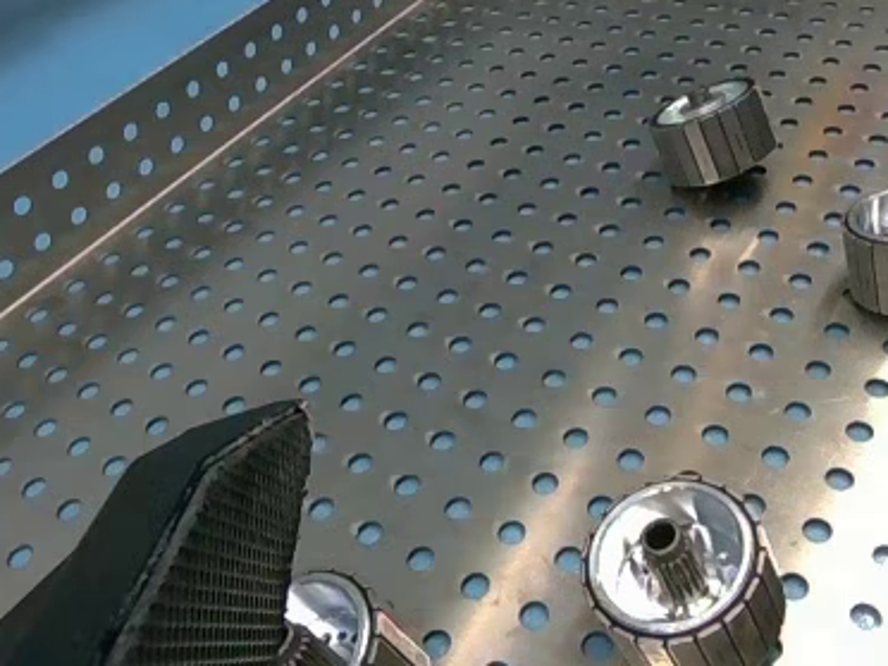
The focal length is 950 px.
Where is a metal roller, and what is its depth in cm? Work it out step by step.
Pixel: (681, 581)
Endpoints: (608, 627), (768, 547)
Apparent span = sqrt((768 - 608)^2 + (627 - 547)^2) = 179 px
Physical span: about 3.3 cm
Depth = focal length * physical span / apparent span = 950 * 3.3 / 179 = 17.5 cm
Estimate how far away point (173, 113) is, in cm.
33.5
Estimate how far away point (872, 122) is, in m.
0.312
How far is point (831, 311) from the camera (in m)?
0.249
